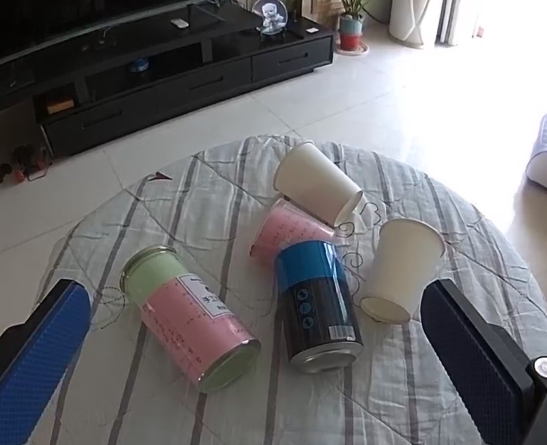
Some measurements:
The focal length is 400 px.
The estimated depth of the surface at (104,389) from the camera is three hundred thirty-two millimetres.
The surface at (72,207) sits one thousand four hundred fifty-nine millimetres from the camera.
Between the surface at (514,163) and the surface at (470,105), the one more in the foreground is the surface at (514,163).
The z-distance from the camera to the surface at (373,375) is three hundred fifty-three millimetres.
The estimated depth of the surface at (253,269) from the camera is four hundred thirty-four millimetres.
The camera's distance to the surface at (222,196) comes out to five hundred three millimetres.
